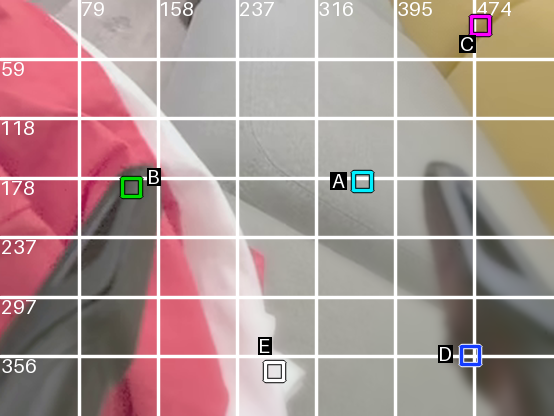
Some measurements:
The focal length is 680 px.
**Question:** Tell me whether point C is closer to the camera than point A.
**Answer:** no

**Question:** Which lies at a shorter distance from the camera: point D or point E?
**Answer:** point D

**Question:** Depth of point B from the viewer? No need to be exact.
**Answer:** 97mm

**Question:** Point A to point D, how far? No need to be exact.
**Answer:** 599mm

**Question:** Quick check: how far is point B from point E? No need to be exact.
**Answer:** 126mm

